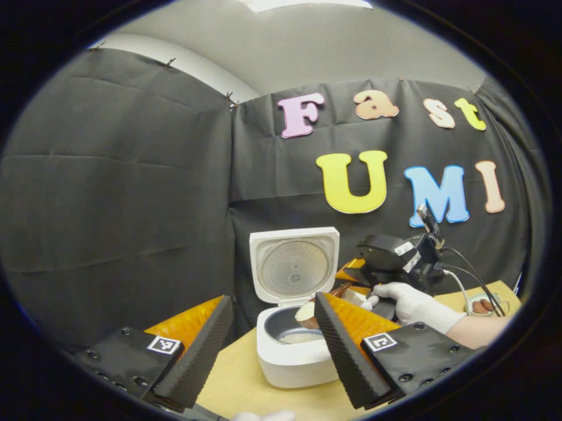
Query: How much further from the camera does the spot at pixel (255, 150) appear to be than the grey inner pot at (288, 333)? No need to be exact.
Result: Close to 56 cm.
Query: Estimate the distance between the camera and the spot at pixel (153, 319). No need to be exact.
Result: Approximately 51 cm.
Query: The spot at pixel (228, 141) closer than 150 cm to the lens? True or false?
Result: True
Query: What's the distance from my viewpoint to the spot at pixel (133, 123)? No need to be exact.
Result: It's 51 cm away.
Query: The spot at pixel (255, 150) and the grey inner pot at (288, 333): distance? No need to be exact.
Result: Somewhere around 105 cm.
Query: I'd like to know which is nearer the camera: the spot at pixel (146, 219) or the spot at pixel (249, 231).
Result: The spot at pixel (146, 219), I think.
